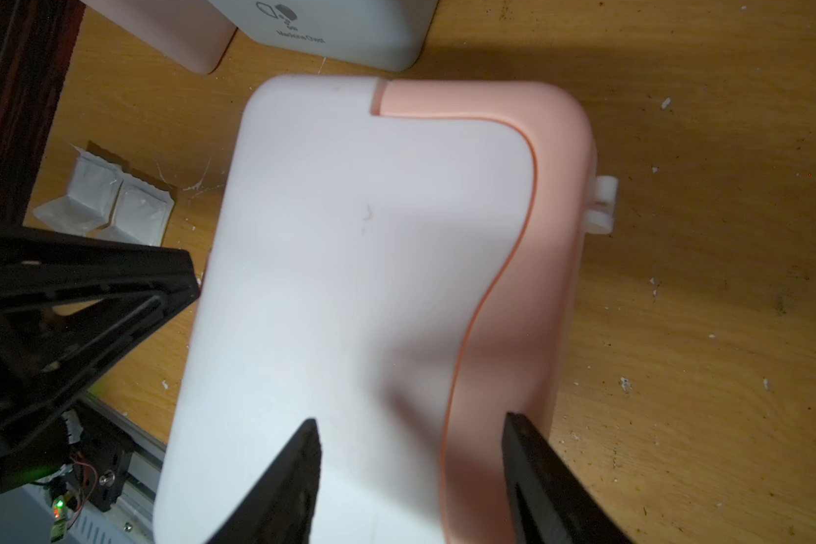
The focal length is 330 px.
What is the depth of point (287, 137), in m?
0.139
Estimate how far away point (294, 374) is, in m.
0.126
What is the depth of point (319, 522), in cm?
11.6
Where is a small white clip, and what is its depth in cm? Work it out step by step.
Position in the image: (603, 204)
Endpoints: (597, 234), (605, 176)
Span in the image = √((605 - 597)² + (234 - 176)²) = 59 px
True span ≈ 1.9 cm
Depth = focal length · true span / span in the image = 330 · 1.9 / 59 = 10.6 cm
